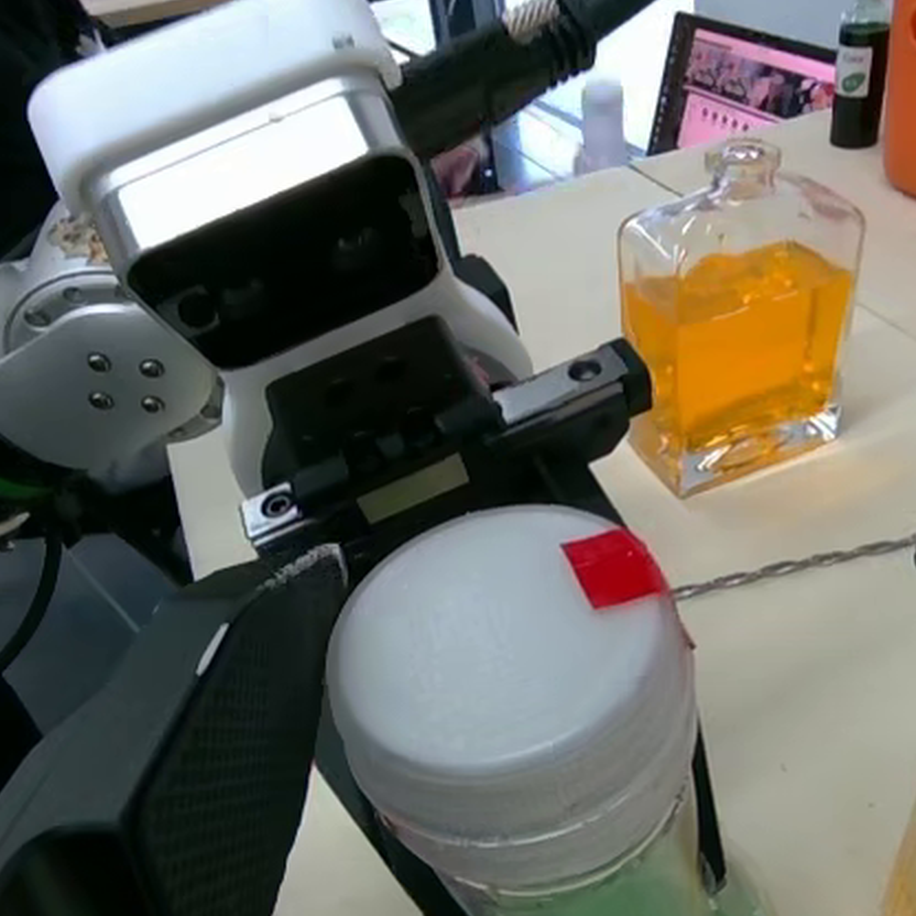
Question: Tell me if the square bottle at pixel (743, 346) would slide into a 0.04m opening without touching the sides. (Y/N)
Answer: N

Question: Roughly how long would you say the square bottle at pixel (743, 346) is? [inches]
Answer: Looks like 5.6in.

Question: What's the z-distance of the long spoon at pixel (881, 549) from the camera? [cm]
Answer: Its depth is about 35.7cm.

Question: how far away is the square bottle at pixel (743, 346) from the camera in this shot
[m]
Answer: It's 0.356m away.

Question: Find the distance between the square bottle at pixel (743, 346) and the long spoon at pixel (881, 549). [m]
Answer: The distance is about 0.101m.

